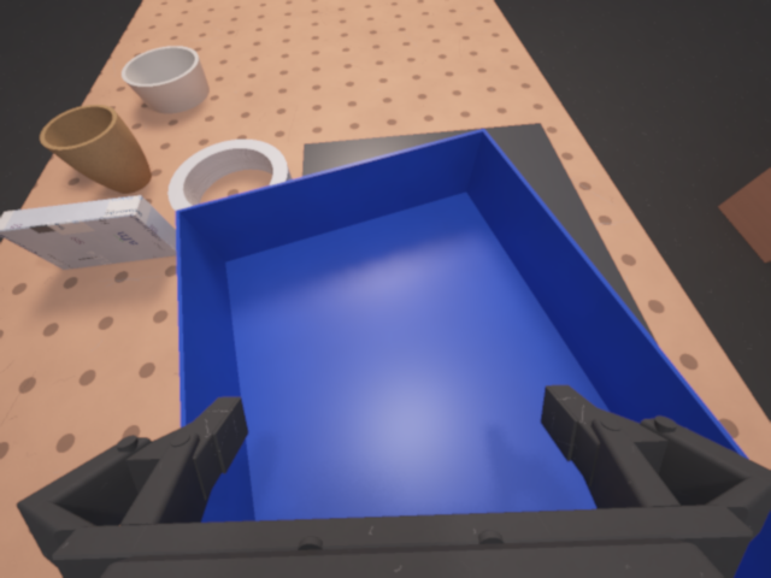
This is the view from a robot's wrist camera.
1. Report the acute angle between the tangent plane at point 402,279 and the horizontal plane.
0 degrees.
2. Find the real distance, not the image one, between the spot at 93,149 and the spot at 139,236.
8.5 centimeters.
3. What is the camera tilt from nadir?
28 degrees.
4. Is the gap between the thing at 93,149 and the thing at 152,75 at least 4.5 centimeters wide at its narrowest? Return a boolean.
True
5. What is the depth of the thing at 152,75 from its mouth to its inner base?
3.0 centimeters.
